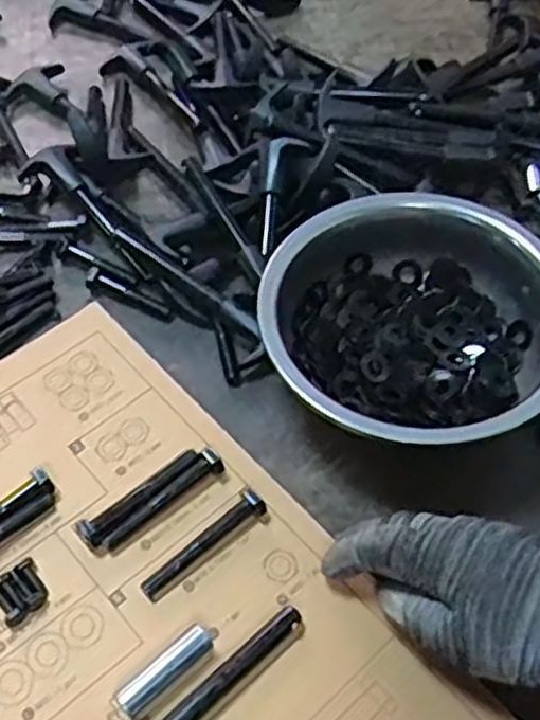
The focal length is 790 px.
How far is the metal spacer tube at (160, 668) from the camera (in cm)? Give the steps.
Opposite edges: (120, 712), (209, 628)
Physical span ≈ 5.7 cm
Span in pixels = √((209 − 120)² + (712 − 628)²) = 122 px
Distance = focal length × physical span ÷ span in pixels = 790 × 5.7 ÷ 122 = 36.9 cm
